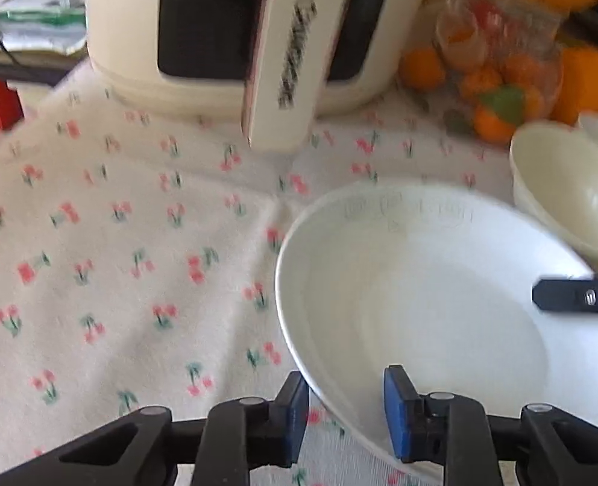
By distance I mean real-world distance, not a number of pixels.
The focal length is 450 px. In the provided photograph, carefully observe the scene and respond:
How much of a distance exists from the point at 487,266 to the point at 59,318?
0.21 meters

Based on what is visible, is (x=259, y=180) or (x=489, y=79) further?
(x=489, y=79)

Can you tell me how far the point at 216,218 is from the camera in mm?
231

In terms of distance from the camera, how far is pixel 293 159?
0.887 feet

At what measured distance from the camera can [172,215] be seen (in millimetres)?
228

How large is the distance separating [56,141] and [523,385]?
0.29 meters

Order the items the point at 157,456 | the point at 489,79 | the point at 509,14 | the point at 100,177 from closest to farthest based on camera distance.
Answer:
1. the point at 157,456
2. the point at 100,177
3. the point at 509,14
4. the point at 489,79

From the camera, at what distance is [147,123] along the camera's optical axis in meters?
0.27

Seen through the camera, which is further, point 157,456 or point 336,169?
point 336,169

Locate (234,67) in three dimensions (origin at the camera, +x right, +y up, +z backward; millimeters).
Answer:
(-39, 103, -249)

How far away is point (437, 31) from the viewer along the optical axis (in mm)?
285

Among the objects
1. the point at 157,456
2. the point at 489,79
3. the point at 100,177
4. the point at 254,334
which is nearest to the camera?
the point at 157,456

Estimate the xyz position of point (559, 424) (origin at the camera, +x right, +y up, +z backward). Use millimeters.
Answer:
(55, -38, -78)

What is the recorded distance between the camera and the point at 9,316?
6.85 inches

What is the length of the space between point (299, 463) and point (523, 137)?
242 mm

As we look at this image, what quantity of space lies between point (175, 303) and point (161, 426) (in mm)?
113

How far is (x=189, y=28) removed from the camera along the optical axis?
22.5 centimetres

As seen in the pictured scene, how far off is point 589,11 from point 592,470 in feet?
1.54

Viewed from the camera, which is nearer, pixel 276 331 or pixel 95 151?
pixel 276 331

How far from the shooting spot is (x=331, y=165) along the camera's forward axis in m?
0.27

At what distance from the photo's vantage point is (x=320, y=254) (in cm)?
19.1

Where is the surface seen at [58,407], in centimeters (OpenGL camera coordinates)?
(-10.0, -6.4, -15.5)

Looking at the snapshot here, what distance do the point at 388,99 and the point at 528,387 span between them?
0.25 m
